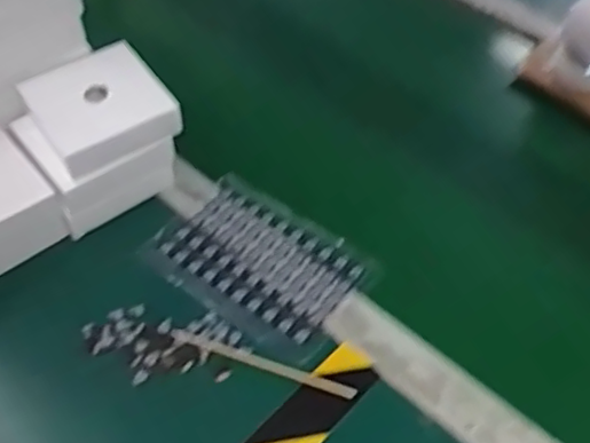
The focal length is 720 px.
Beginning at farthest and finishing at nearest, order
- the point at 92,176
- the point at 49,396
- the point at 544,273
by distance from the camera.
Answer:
the point at 544,273 > the point at 92,176 > the point at 49,396

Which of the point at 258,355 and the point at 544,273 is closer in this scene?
the point at 258,355

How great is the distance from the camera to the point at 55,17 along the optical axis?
616 millimetres

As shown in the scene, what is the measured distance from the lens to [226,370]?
536mm

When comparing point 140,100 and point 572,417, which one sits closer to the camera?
point 140,100

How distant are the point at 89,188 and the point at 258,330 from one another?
0.185 metres

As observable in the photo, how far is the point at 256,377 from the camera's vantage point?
53.1cm

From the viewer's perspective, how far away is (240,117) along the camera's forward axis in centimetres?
128.4

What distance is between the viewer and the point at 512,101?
2.633ft

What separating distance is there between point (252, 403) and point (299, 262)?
0.422 ft

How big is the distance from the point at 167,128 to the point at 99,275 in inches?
5.26

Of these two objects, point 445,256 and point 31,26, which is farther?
point 445,256

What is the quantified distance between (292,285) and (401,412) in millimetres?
133

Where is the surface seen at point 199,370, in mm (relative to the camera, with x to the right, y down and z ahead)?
(-71, 111, 539)

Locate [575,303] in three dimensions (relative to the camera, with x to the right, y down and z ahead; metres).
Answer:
(0.335, 0.098, 0.859)

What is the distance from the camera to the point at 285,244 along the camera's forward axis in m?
0.610

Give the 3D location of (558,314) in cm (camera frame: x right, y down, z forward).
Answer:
(31.8, 11.2, 86.9)

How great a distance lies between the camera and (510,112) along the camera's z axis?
0.808 meters

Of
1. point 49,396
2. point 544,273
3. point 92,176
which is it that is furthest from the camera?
point 544,273

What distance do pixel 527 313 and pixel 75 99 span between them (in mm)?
583

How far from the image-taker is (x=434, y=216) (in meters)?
0.859

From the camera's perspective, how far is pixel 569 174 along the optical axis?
0.812 meters

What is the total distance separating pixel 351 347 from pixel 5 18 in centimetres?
39.0
